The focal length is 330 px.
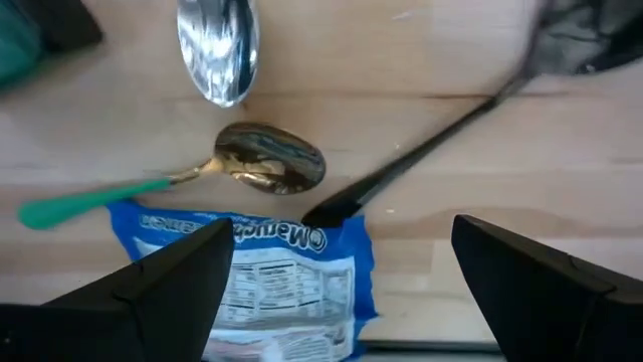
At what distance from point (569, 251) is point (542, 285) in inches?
5.99

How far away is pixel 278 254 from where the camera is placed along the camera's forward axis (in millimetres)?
169

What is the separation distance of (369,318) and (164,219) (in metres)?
0.133

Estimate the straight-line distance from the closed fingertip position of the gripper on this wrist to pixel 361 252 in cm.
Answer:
6.9

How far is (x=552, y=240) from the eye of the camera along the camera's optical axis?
0.183 meters

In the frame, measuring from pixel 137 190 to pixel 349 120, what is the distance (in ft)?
0.418

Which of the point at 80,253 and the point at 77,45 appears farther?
the point at 80,253

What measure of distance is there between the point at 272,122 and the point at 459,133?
9.0 cm

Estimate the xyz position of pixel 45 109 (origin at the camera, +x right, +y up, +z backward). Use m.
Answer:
(-0.142, 0.036, -0.167)

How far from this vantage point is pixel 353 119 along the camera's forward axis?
0.156 meters

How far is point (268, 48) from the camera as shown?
143mm

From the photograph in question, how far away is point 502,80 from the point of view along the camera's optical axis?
5.55 inches

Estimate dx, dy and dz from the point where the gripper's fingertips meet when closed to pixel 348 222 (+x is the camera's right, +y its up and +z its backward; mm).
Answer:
(4, -5, -65)

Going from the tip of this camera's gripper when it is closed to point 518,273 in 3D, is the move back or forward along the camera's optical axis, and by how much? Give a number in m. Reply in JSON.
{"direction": "back", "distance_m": 0.032}

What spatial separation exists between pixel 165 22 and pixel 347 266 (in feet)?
0.471

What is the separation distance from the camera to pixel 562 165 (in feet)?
0.522

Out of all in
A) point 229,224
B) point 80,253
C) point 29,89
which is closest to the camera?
point 229,224

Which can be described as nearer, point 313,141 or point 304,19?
point 304,19

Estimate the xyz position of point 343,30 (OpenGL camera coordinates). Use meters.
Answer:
(0.010, 0.062, -0.136)

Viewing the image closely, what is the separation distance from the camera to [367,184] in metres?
0.174

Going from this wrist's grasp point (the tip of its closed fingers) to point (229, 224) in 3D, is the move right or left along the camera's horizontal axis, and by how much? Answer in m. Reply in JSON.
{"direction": "left", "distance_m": 0.039}

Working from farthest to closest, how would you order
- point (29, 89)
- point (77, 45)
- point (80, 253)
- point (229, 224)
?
point (80, 253), point (29, 89), point (77, 45), point (229, 224)

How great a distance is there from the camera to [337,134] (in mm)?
161

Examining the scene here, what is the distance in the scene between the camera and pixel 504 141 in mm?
155

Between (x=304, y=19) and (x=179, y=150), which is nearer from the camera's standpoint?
(x=304, y=19)

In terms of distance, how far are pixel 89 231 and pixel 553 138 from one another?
272 mm

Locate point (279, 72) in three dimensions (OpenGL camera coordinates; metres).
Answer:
(-0.018, 0.048, -0.148)
